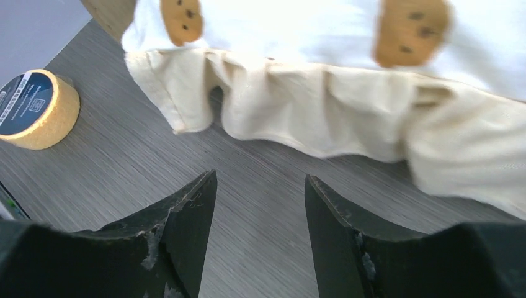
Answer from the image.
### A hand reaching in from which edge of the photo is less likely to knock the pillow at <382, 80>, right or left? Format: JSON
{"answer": "left"}

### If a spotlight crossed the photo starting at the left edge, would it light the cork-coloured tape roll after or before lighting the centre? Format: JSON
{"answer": "before"}

